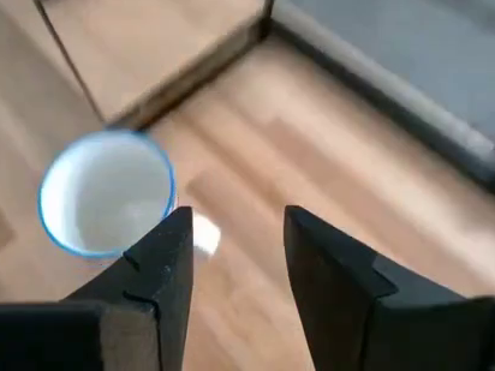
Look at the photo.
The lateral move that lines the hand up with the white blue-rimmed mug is 0.079 meters to the left.
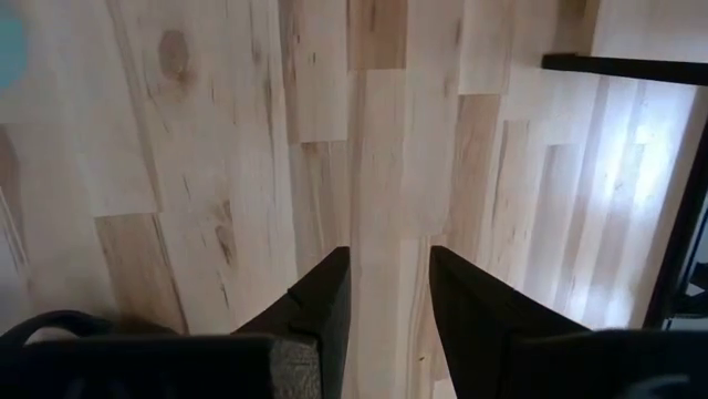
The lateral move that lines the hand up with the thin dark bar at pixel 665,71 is 0.157 meters to the right.
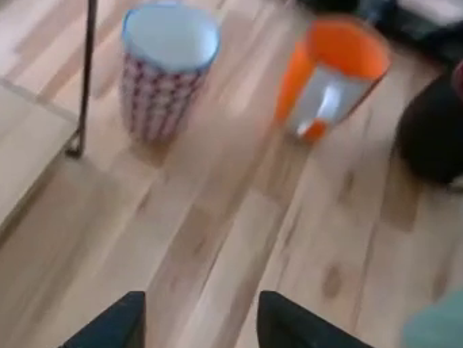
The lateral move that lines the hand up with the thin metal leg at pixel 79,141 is 0.094 meters to the left.
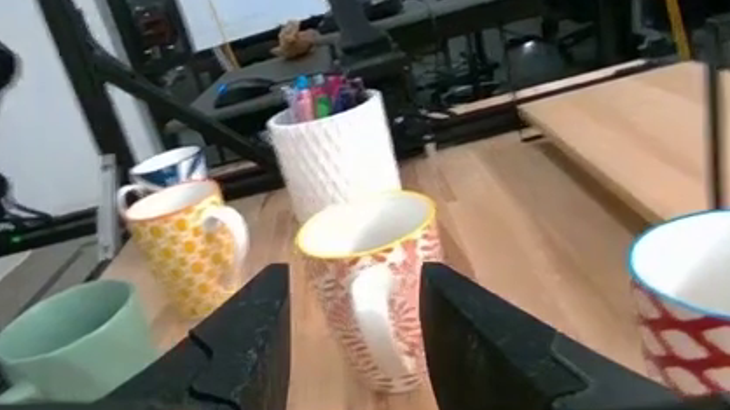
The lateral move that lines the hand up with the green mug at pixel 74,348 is 0.143 meters to the left.
